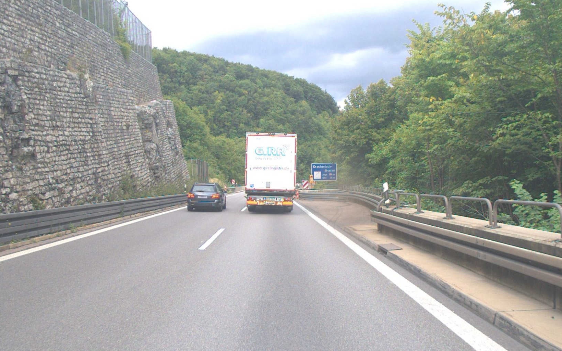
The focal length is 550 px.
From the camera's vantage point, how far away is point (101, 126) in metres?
24.3

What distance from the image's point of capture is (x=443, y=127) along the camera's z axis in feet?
73.6

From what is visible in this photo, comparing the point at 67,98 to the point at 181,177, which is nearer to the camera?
the point at 67,98

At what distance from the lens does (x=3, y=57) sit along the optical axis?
688 inches

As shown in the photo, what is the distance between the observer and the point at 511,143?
643 inches

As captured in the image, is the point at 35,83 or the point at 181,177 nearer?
the point at 35,83

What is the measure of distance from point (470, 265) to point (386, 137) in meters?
47.3

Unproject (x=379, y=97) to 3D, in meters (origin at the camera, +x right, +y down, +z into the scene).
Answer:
(10.24, -7.73, 57.49)

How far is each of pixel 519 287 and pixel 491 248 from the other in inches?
30.8

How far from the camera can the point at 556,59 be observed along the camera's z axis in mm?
16989

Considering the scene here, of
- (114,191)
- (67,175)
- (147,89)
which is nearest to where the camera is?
(67,175)

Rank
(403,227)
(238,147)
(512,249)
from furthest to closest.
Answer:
(238,147) → (403,227) → (512,249)

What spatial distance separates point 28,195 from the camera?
15521 millimetres

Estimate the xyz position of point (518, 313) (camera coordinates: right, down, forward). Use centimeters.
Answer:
(256, 142, 594)

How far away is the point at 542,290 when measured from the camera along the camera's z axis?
21.4ft

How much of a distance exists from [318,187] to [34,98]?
157 feet

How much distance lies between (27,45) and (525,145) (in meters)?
16.8

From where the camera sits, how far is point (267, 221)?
883 inches

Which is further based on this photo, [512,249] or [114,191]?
[114,191]

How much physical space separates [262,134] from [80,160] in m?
9.26

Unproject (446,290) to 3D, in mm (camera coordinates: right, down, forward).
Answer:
(2389, 1574, 7935)

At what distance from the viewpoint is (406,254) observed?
35.5ft

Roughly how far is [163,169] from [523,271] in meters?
33.9
